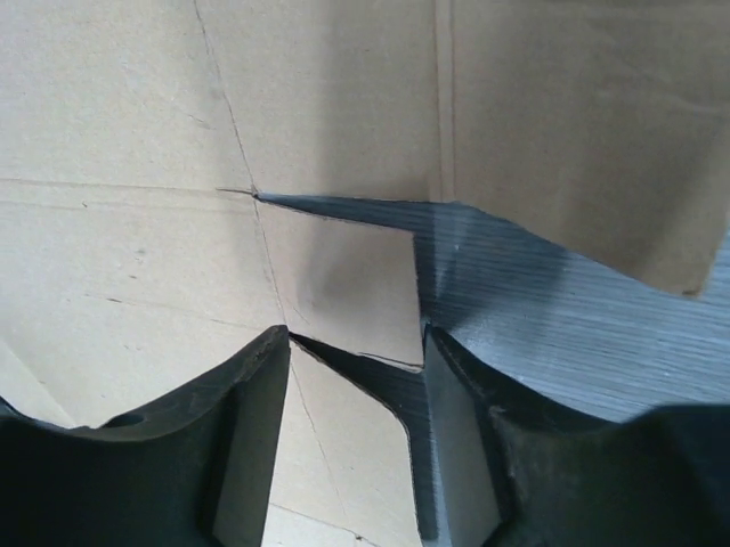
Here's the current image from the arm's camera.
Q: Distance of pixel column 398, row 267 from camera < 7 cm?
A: No.
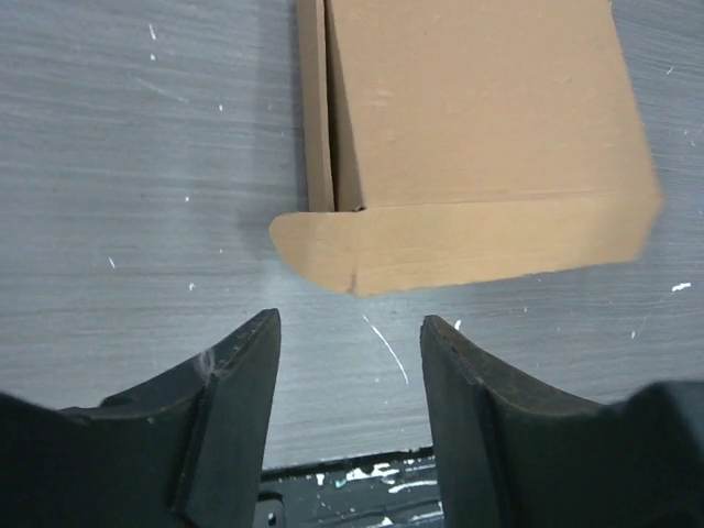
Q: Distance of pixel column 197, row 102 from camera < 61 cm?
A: Yes.
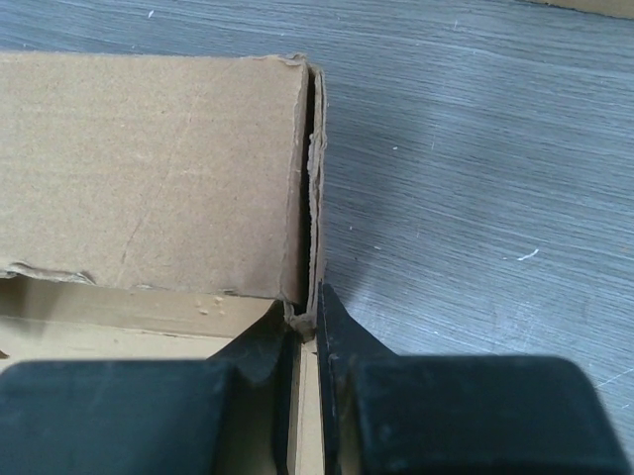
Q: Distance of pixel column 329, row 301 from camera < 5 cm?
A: No.
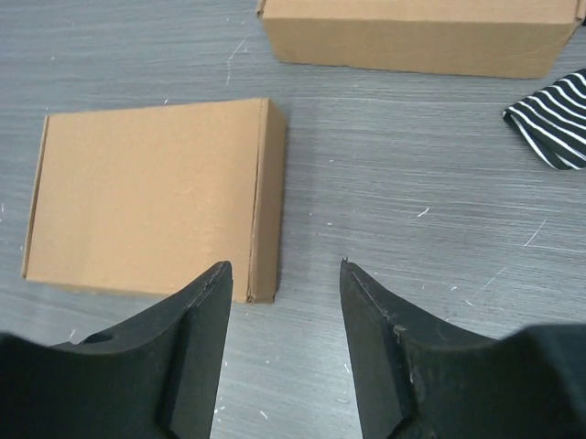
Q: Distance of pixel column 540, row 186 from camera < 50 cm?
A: Yes.
